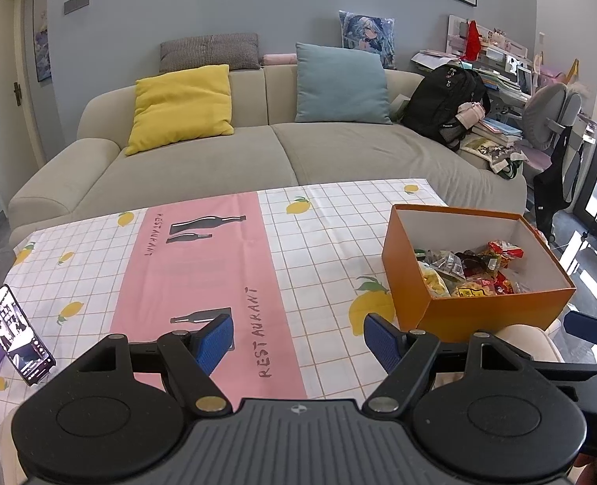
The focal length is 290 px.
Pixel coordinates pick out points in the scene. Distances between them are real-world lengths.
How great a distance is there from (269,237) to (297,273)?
11.7cm

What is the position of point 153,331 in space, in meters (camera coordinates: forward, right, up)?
(0.399, -0.224, -0.137)

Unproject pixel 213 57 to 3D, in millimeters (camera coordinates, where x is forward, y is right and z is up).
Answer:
(1160, -405, 889)

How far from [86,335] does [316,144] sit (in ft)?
2.94

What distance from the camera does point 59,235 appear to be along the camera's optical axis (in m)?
0.60

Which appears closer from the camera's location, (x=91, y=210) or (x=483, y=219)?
(x=483, y=219)

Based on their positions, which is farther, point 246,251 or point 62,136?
point 62,136

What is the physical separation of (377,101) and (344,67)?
22.4 centimetres

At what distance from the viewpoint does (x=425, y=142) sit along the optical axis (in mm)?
1051

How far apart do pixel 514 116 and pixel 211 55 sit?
5.102 feet

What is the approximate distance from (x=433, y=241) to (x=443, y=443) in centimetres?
52.2

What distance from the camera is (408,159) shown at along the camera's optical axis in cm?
91.8

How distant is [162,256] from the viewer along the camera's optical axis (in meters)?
0.54

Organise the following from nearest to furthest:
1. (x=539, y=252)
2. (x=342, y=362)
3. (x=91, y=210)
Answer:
(x=342, y=362) < (x=539, y=252) < (x=91, y=210)

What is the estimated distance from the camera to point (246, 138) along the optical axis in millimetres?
1051

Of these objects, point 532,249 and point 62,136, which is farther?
point 62,136

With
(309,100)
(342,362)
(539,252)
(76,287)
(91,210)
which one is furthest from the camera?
(309,100)

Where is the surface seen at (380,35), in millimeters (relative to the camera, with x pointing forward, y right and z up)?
(1252, 441, 1127)

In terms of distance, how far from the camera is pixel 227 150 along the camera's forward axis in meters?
0.95

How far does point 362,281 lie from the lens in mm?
490

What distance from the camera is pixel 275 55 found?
129.2 centimetres

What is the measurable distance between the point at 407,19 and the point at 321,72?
0.77 metres

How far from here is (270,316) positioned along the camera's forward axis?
1.419 feet
